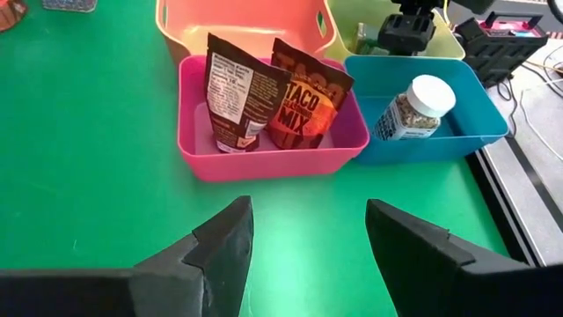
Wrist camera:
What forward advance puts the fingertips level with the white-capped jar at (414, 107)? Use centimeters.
18.4 cm

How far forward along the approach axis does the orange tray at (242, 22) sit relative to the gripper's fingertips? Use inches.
14.7 in

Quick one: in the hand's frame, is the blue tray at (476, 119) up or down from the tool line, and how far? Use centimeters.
down by 2.4 cm

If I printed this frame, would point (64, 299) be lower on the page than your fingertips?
yes

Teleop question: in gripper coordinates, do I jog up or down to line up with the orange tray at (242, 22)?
up

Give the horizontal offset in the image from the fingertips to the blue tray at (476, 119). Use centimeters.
right by 23.7 cm

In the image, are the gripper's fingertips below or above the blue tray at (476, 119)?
below

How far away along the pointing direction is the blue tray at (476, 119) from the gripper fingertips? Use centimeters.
27.0 cm

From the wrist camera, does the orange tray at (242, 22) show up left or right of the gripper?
left

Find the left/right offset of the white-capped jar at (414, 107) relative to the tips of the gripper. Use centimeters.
right by 11.5 cm

